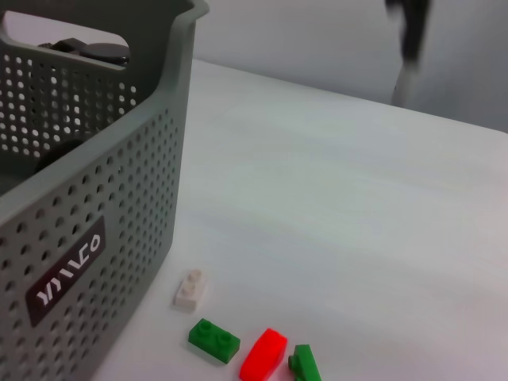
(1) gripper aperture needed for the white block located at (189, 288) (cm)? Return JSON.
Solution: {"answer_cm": 1.7}
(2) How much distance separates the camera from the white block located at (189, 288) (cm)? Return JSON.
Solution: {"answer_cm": 35.0}
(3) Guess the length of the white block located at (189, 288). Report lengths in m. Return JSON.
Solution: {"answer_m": 0.032}
